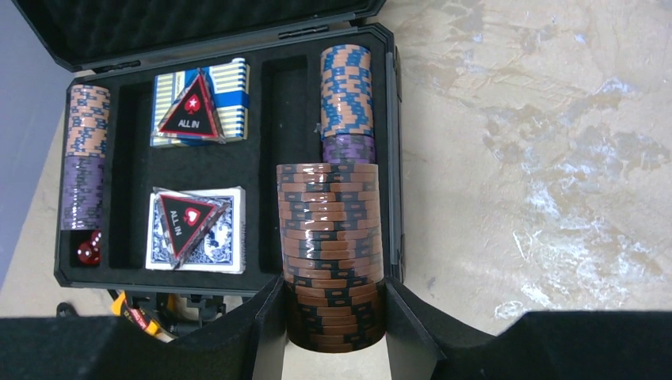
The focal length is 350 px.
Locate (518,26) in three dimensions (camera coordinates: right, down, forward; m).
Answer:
(0.146, -0.139, 0.282)

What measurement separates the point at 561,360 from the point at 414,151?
0.272 meters

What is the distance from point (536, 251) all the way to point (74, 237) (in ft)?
1.366

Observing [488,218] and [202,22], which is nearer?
[488,218]

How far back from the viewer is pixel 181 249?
0.898 ft

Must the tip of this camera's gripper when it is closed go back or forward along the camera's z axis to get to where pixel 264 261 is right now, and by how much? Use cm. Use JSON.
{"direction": "forward", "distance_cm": 12.8}

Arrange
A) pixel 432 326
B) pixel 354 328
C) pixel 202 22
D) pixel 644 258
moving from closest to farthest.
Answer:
pixel 432 326 < pixel 354 328 < pixel 644 258 < pixel 202 22

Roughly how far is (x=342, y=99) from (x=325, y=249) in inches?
6.19

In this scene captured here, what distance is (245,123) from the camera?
280 millimetres

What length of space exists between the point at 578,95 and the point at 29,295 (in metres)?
0.611

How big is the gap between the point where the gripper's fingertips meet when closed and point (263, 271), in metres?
0.138

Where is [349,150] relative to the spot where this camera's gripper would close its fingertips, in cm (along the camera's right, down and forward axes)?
(0.7, -6.7, 9.4)

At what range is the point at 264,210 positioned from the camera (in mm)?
279

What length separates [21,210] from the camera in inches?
16.80

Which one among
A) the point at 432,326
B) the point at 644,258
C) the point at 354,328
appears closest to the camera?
the point at 432,326

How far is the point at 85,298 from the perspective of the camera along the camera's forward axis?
1.257 ft

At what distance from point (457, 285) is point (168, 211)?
0.797 ft

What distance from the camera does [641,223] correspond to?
246 mm

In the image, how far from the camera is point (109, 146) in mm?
324

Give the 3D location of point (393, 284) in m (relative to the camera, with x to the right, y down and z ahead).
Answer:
(0.018, 0.032, 0.120)

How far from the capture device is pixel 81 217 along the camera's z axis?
0.309 metres

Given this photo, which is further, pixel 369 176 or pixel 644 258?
pixel 644 258

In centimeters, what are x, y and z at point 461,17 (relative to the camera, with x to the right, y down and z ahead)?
(10.4, -15.3, 29.6)

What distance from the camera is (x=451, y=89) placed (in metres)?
0.293

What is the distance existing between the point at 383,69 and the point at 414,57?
6.2cm

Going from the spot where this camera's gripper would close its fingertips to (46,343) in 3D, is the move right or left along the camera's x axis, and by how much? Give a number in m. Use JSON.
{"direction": "left", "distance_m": 0.025}
